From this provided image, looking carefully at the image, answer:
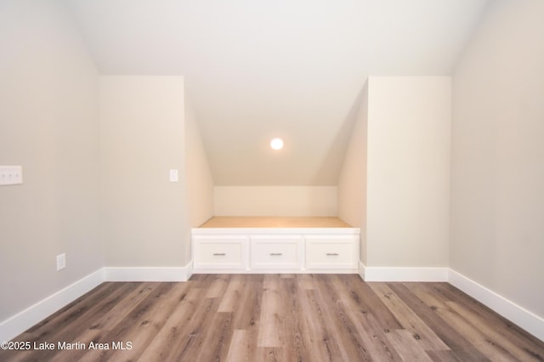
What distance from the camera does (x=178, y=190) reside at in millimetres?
2580

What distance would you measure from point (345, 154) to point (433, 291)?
170 centimetres

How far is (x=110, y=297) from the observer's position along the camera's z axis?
227cm

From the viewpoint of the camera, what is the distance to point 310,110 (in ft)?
9.09

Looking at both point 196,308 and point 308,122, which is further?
point 308,122

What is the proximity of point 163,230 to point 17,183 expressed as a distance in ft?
3.83

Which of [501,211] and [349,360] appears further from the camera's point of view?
[501,211]

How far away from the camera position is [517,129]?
6.14 ft

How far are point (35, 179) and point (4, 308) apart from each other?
0.86m

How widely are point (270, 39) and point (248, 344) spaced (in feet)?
7.77

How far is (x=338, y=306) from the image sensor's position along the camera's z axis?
213cm

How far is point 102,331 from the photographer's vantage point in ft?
5.85

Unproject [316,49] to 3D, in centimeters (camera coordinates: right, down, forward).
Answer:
(40, -118, 232)

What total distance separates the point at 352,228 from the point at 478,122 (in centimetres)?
148

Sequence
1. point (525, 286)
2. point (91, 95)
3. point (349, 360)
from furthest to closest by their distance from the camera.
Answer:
point (91, 95) > point (525, 286) > point (349, 360)

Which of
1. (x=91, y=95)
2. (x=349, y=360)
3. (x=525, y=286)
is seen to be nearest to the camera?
(x=349, y=360)

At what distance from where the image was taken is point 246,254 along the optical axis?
112 inches

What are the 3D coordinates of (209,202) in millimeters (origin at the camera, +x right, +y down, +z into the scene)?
(-851, 295, 3520)

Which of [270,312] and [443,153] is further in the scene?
[443,153]

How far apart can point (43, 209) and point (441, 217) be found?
3477 millimetres

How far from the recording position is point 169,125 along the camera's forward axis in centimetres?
255

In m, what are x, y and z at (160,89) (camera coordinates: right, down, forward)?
(-1.10, -0.90, 2.54)

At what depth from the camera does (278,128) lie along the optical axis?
2961 millimetres
